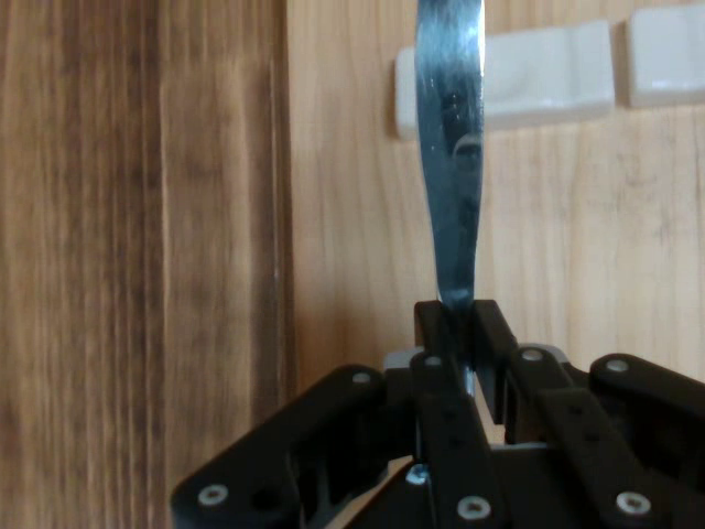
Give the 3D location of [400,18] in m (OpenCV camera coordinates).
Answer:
(0.025, -0.129, 0.351)

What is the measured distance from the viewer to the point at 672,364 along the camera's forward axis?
1.023ft

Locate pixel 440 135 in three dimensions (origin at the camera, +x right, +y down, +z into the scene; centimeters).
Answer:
(2.3, -3.4, 17.8)

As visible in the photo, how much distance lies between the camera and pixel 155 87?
26.5 cm

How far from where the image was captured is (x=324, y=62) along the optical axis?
1.183 ft

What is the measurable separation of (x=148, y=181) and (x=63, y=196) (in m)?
0.039

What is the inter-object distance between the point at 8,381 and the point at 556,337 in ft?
0.804

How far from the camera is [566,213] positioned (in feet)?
1.059

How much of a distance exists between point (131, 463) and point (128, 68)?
15.6cm

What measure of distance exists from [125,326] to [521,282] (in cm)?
18.5

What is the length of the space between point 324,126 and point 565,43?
126 mm

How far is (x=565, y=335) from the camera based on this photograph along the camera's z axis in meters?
0.323

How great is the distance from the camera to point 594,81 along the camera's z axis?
0.308 metres

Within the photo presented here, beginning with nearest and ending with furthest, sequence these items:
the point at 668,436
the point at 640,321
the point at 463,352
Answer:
1. the point at 668,436
2. the point at 463,352
3. the point at 640,321

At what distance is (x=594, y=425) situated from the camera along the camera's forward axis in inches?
4.45

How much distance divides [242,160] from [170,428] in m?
0.106

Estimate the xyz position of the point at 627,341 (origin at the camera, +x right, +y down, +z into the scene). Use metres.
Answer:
(0.129, 0.037, 0.316)

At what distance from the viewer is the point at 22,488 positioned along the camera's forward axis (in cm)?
27.2

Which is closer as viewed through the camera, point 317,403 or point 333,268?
point 317,403

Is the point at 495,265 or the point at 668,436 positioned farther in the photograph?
the point at 495,265

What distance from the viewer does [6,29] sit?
28.7cm

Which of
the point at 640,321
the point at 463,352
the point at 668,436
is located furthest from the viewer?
the point at 640,321

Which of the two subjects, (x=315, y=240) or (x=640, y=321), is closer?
(x=640, y=321)
